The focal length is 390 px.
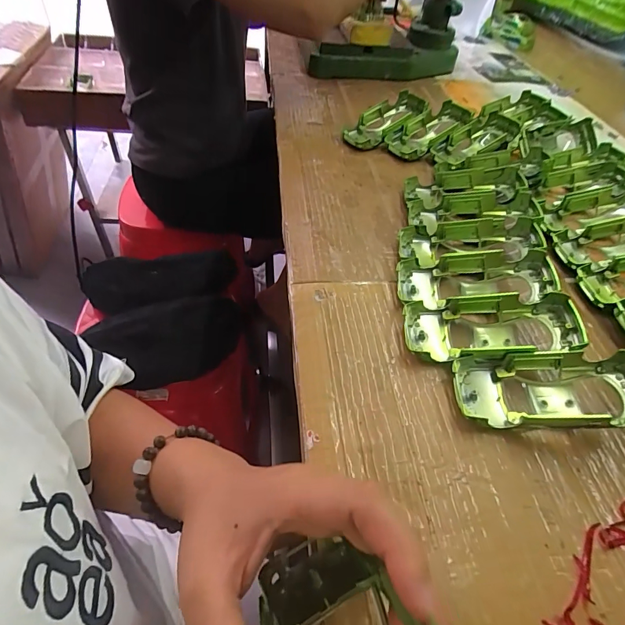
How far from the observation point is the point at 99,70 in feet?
3.912

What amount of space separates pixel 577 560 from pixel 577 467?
0.205 ft

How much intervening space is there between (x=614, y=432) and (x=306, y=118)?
0.530 meters

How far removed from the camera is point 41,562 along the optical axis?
15.8cm

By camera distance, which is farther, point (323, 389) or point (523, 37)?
point (523, 37)

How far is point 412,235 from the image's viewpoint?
1.331 ft

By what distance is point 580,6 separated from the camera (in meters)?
0.919

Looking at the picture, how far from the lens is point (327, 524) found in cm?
15.5

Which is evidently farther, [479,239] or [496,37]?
[496,37]

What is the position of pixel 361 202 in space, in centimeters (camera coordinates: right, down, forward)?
(5.7, -12.8, 45.4)

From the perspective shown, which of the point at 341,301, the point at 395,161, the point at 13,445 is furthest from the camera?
the point at 395,161

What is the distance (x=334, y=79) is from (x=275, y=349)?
2.091 feet

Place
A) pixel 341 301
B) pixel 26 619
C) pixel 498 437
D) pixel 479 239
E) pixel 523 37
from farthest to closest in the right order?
pixel 523 37
pixel 479 239
pixel 341 301
pixel 498 437
pixel 26 619

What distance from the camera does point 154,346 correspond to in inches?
22.92

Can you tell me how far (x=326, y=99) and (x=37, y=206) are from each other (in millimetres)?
1274

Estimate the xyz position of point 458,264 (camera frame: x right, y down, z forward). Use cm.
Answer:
(13.6, -4.5, 36.1)

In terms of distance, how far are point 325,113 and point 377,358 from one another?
1.512 ft

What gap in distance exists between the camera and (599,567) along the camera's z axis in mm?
229

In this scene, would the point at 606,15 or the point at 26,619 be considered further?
the point at 606,15

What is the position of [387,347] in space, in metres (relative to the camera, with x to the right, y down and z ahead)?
(0.062, 0.029, 0.324)

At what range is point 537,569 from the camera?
22.8 centimetres

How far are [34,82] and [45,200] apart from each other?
0.473 m

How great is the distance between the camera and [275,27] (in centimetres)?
73.9
